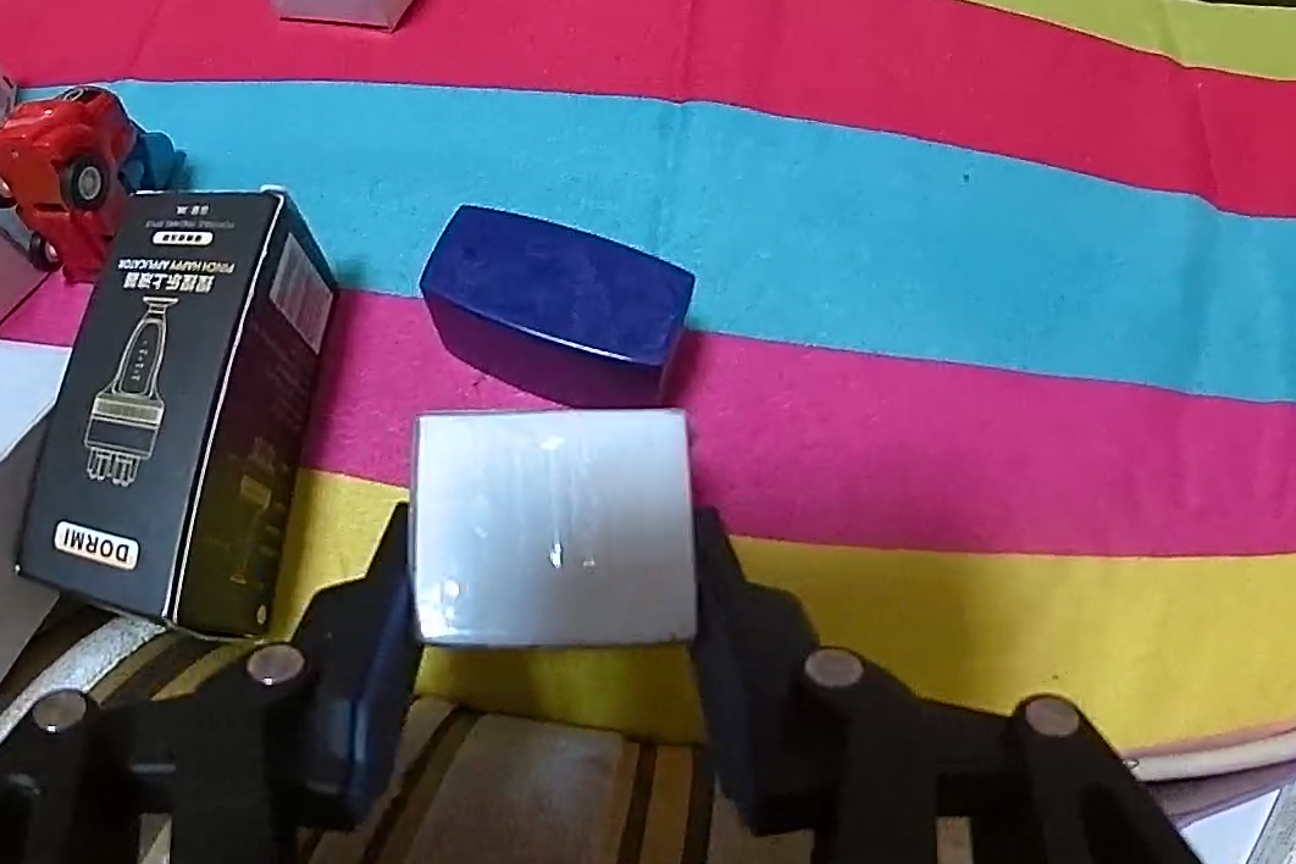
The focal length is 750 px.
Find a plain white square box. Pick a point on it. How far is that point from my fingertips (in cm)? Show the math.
Where the fingertips would meet: at (564, 535), depth ≈ 12.9 cm
Plain white square box: at (549, 524), depth ≈ 10.0 cm
Forward = object depth - fingertip depth = 10.0 - 12.9 = -2.9 cm
Right of the fingertips ≈ -0.2 cm
Down from the fingertips ≈ -1.0 cm
Distance = √(forward² + right² + down²) = √((-2.9)² + (-0.2)² + (-1.0)²) = 3.1 cm
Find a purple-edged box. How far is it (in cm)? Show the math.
Location: (570, 314)
Edge pixels: (426, 266), (674, 352)
Span in pixels = √((674 - 426)² + (352 - 266)²) = 262 px
Actual span ≈ 4.8 cm
Depth = focal length · actual span / span in pixels = 750 · 4.8 / 262 = 13.7 cm
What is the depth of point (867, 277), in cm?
16.1
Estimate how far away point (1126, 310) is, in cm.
15.1
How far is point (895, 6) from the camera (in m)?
0.200
